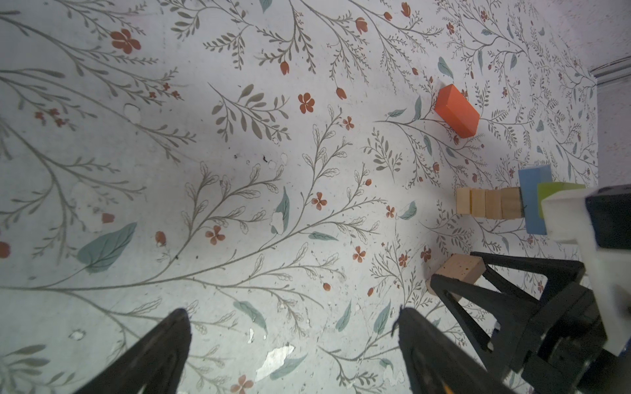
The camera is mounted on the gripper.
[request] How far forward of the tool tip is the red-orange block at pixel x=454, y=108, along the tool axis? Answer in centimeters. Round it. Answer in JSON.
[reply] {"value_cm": 21}
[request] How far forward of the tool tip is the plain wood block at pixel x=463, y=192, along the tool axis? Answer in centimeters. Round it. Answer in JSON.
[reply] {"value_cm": 18}
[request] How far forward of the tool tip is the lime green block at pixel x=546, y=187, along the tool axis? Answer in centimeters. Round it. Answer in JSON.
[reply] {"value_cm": 11}
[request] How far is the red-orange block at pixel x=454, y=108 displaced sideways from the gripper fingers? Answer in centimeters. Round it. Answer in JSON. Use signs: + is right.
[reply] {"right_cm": 18}
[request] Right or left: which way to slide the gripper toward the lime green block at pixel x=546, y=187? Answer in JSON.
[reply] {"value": "right"}
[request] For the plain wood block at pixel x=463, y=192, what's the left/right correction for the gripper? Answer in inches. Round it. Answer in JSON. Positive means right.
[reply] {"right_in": 8}
